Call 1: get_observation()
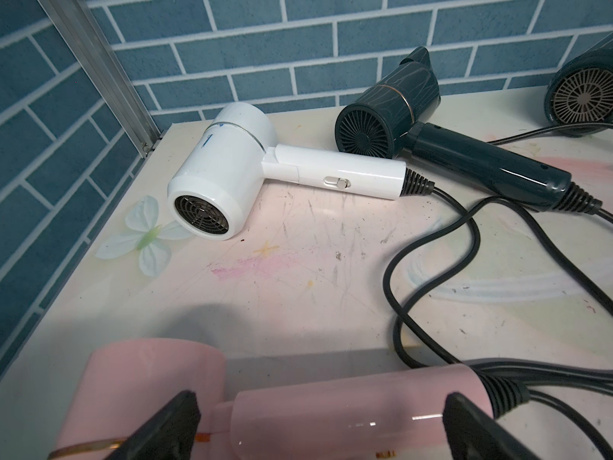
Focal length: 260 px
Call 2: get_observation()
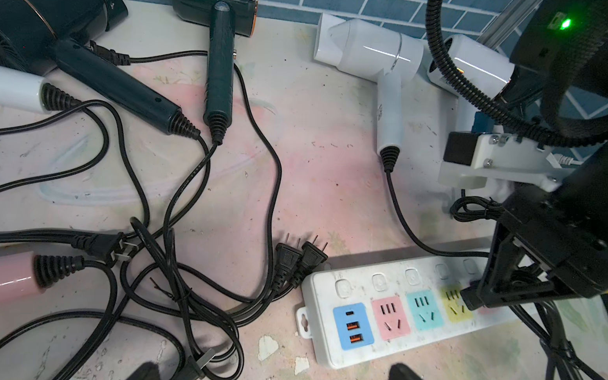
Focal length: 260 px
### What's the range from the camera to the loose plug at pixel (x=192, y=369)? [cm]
Approx. 17.9 cm

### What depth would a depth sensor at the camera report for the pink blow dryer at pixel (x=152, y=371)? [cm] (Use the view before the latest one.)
Approx. 11.8 cm

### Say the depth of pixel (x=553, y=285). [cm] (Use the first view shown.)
Approx. 17.2 cm

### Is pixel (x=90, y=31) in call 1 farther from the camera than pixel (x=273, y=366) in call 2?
Yes

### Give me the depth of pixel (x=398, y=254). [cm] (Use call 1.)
Approx. 20.2 cm

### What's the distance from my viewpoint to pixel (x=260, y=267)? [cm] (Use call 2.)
Approx. 25.5 cm

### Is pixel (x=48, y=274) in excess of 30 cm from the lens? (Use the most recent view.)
No

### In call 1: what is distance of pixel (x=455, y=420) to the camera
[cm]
Approx. 8.6 cm

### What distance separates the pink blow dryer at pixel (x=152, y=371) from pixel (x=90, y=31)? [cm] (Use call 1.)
Approx. 41.9 cm

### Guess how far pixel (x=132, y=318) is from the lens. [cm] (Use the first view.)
Approx. 20.9 cm

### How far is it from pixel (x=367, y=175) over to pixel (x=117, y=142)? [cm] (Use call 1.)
Approx. 38.2 cm

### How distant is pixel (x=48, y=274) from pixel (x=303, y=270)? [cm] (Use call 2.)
Approx. 21.0 cm

